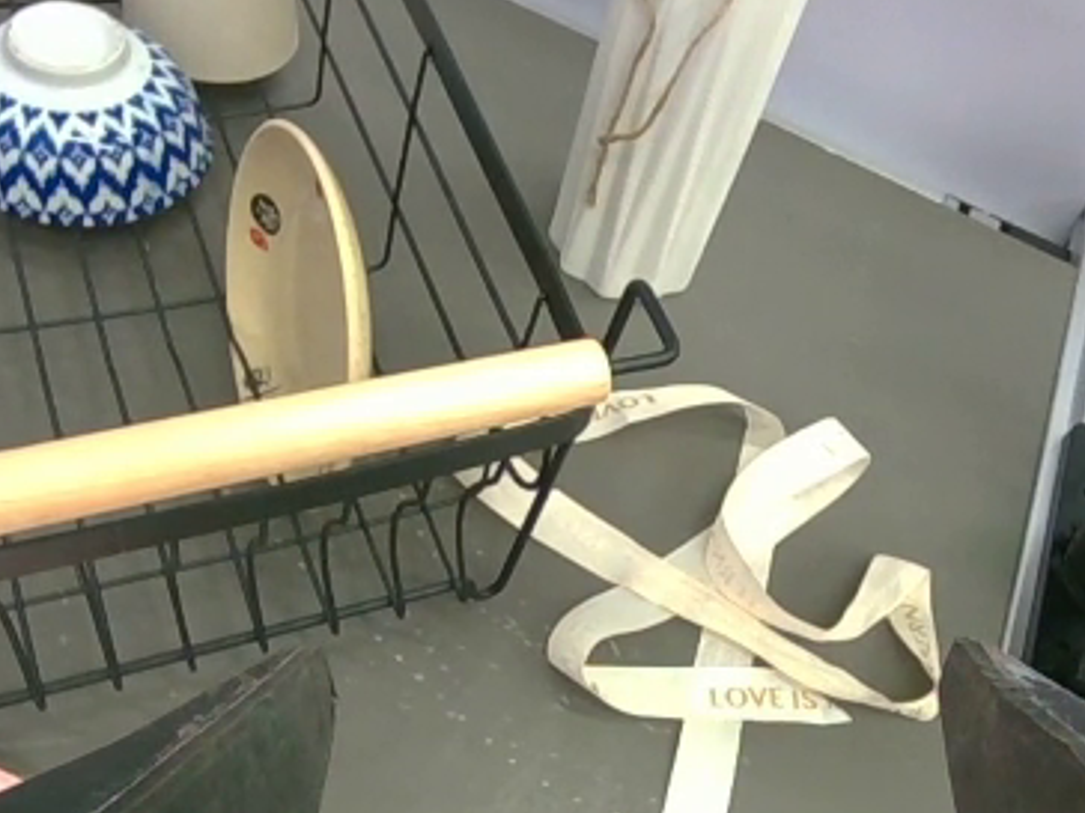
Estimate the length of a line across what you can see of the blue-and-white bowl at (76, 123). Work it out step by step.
Physical size ≈ 9.7 cm
Edge pixels: (78, 4), (78, 224)
Size in pixels = 224 − 4 = 220 px
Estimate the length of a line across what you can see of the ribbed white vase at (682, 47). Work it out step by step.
Physical size ≈ 7.5 cm
Edge pixels: (609, 22), (772, 79)
Size in pixels = √((772 − 609)² + (79 − 22)²) = 173 px
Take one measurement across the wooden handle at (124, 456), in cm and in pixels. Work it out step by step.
Physical size ≈ 1.8 cm
Edge pixels: (119, 429), (135, 505)
Size in pixels = √((135 − 119)² + (505 − 429)²) = 78 px
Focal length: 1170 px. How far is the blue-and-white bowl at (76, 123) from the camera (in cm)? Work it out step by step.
Depth = focal length × physical size / size in pixels = 1170 × 9.7 / 220 = 51.6 cm
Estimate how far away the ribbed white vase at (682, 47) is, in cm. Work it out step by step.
Depth = focal length × physical size / size in pixels = 1170 × 7.5 / 173 = 50.7 cm
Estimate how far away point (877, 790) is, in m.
0.496
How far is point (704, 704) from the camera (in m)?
0.497
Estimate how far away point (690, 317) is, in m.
0.616
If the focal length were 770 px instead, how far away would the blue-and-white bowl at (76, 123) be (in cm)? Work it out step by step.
Depth = focal length × physical size / size in pixels = 770 × 9.7 / 220 = 33.9 cm
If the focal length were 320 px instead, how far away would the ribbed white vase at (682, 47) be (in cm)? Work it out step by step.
Depth = focal length × physical size / size in pixels = 320 × 7.5 / 173 = 13.9 cm
